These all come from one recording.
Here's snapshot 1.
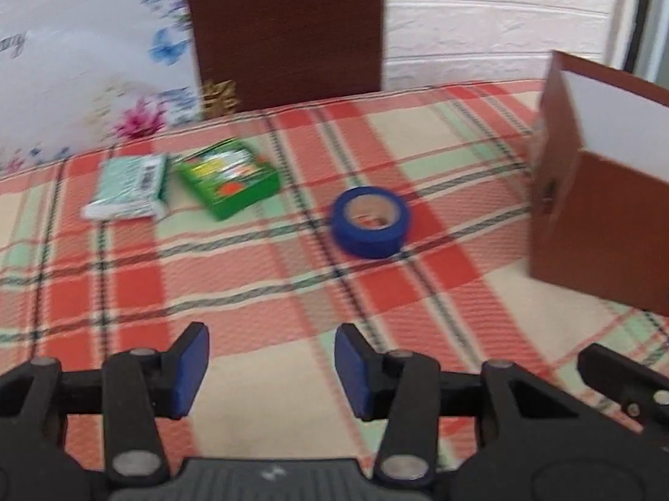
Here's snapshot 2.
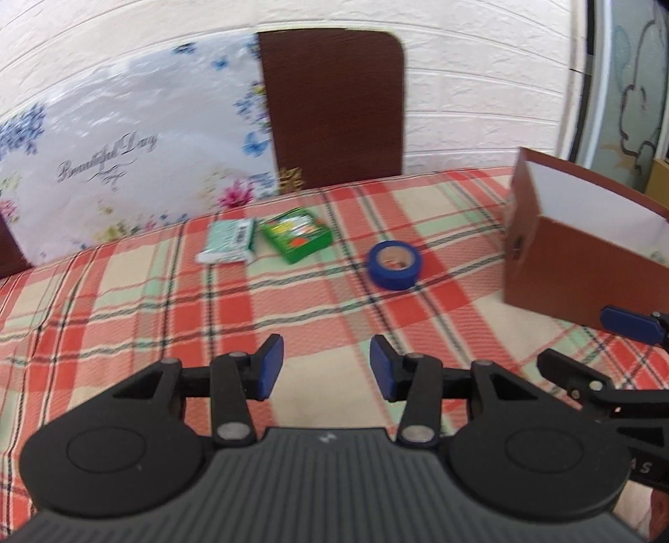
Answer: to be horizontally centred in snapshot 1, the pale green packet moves right.
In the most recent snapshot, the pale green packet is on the left.
